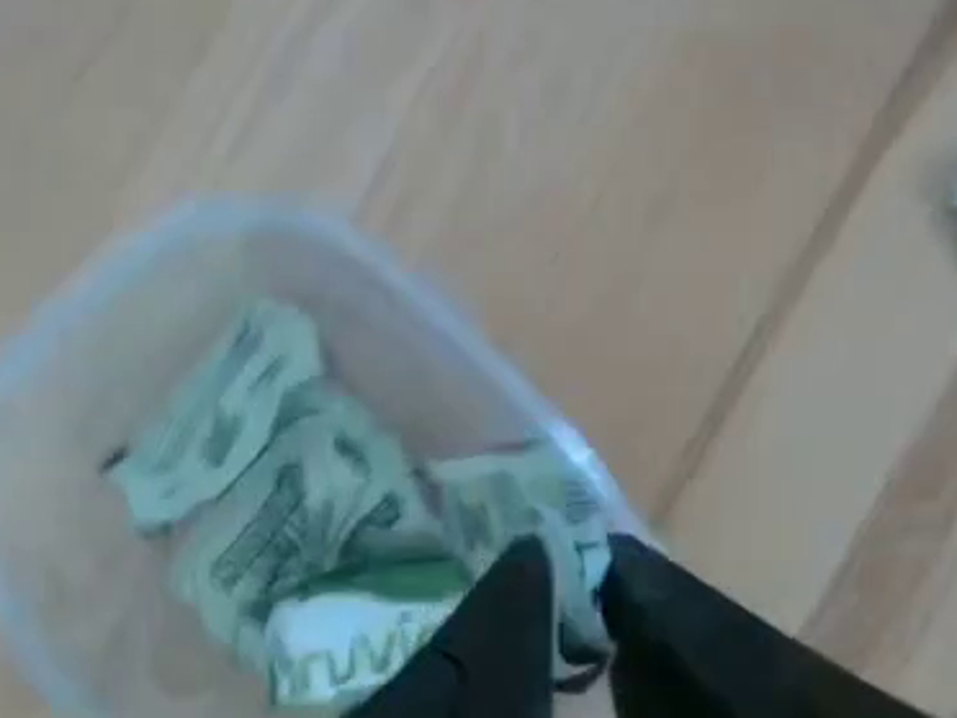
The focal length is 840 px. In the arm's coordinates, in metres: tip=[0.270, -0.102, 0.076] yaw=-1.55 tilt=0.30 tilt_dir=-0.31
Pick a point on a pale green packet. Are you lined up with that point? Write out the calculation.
Pale green packet: at (533, 515)
Spot straight below the gripper: (530, 513)
Gap right in the image ≈ 0.000 m
Gap up in the image ≈ 0.000 m
Image right, in the arm's axes = (cos(yaw), sin(yaw)) = (cos(-1.55), sin(-1.55)) = (0.021, -1.000)
Image up, in the arm's axes = (-sin(yaw), cos(yaw)) = (1.000, 0.021)
Move = gap right × image right + gap up × image up = 0.000 × (0.021, -1.000) + 0.000 × (1.000, 0.021) = (0.000, 0.000) m
Target = tip + move = (0.270, -0.102) + (0.000, 0.000) = (0.270, -0.102) m
Length of the move = √(0.000² + 0.000²) = 0.000 m
Lined up (within 0.02 m)? 0.000 < 0.02, so yes
